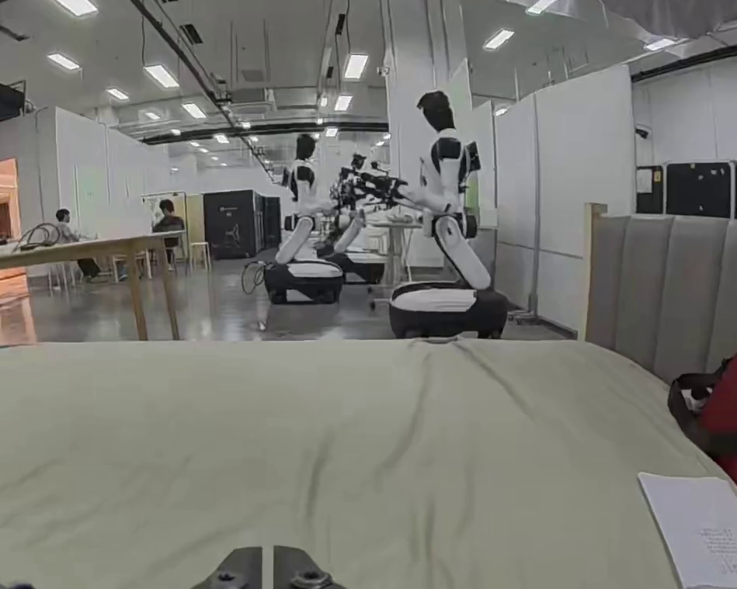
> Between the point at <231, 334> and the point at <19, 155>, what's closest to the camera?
the point at <231, 334>
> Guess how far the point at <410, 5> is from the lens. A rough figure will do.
18 ft
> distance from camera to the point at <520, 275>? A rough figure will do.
12 ft
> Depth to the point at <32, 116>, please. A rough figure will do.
18 ft
